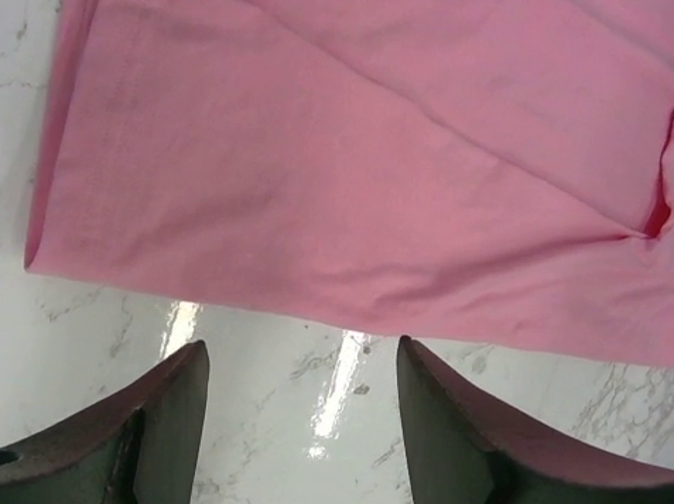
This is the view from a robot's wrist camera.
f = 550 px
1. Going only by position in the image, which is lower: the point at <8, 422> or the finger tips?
The point at <8, 422> is lower in the image.
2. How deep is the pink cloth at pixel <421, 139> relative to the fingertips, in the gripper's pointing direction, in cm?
Close to 17.4 centimetres.
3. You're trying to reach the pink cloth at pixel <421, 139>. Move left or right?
I'm going with right.
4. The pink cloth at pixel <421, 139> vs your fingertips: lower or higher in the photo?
In the photo, the pink cloth at pixel <421, 139> appears higher than the fingertips.
